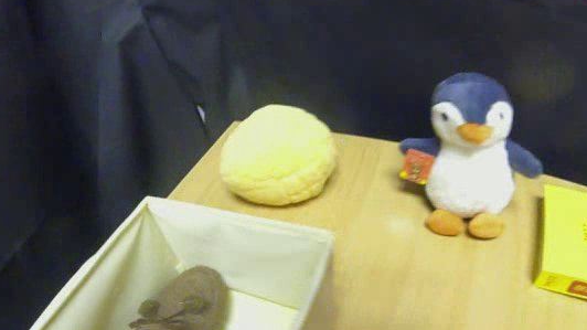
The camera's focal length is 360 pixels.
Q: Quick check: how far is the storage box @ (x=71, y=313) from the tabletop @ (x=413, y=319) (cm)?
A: 35.5cm
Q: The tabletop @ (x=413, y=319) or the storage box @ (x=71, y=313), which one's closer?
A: the storage box
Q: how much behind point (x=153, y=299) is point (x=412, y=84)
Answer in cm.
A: 31.7cm
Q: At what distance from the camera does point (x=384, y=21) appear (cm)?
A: 59.6cm
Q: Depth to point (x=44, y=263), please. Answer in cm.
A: 62.6cm
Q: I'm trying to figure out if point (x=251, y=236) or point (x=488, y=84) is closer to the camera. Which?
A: point (x=251, y=236)
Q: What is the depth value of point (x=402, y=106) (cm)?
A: 70.3cm
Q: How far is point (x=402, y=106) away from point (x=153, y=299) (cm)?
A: 59.8cm
